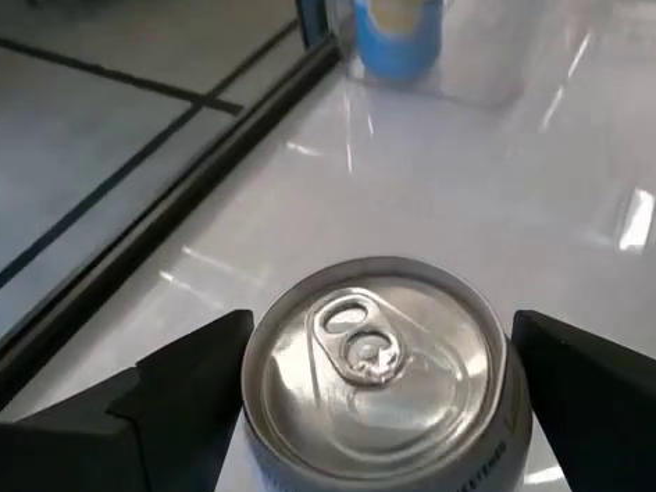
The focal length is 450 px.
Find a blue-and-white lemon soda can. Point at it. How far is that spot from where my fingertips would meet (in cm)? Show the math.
Where the fingertips would meet: pixel (390, 332), depth ≈ 11.0 cm
Blue-and-white lemon soda can: pixel (396, 22), depth ≈ 32.0 cm
Ahead = object depth - fingertip depth = 32.0 - 11.0 = 21.0 cm
Right of the fingertips ≈ 2.4 cm
Down from the fingertips ≈ -18.5 cm
Total distance = sqrt(ahead^2 + right^2 + down^2) = sqrt(21.0^2 + 2.4^2 + (-18.5)^2) = 28.1 cm
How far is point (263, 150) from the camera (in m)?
0.303
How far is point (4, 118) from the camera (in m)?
1.752
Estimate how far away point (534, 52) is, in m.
0.322
